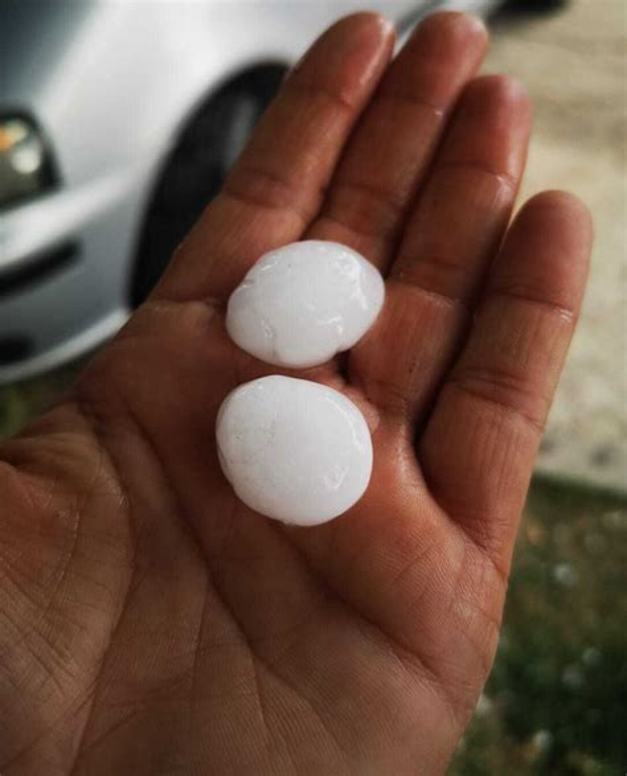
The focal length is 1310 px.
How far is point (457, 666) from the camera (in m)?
1.566
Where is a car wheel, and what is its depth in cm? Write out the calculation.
Position in the image: (199, 168)
Opposite edges: (132, 306), (267, 65)
Size in pixels = sqrt((267 - 132)^2 + (306 - 65)^2) = 276 px
Real size: about 50.0 cm
Distance = focal length * real size / size in pixels = 1310 * 50.0 / 276 = 237.3 cm
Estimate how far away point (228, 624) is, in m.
1.580
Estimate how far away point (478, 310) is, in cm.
180.9
